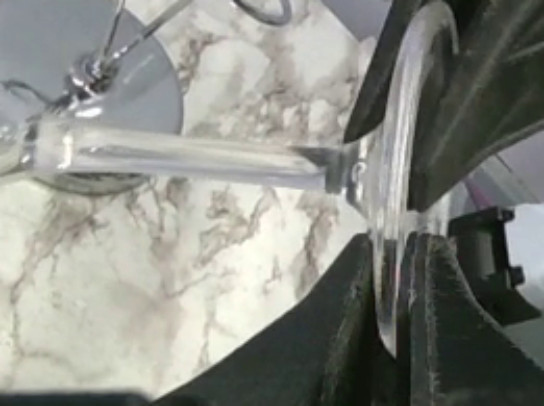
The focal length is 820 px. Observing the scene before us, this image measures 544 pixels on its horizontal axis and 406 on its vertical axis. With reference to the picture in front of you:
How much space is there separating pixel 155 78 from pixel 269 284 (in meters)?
0.17

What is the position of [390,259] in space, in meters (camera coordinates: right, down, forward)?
(0.019, 0.009, 0.128)

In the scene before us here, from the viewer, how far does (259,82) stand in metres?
0.69

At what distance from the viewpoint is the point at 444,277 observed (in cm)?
11.5

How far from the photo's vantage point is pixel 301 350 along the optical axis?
0.09 meters

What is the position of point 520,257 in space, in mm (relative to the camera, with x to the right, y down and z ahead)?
(170, 38, 549)

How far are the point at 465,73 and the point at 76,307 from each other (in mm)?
386

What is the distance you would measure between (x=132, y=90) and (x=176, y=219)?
0.300 feet

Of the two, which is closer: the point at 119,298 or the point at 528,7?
the point at 528,7

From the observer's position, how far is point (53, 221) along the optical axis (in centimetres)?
52.0

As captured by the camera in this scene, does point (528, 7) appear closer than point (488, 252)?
Yes

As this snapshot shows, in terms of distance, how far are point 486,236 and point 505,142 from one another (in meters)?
0.40

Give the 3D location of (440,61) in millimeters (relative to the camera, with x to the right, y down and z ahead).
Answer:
(36, -30, 172)

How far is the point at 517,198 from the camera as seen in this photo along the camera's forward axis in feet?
2.90

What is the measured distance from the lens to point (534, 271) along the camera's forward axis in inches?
21.22

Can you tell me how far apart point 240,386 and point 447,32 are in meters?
0.11

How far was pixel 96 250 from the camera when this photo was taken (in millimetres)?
531

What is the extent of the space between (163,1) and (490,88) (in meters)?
0.52

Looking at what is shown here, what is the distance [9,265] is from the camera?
49.2cm

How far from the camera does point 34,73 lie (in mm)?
525
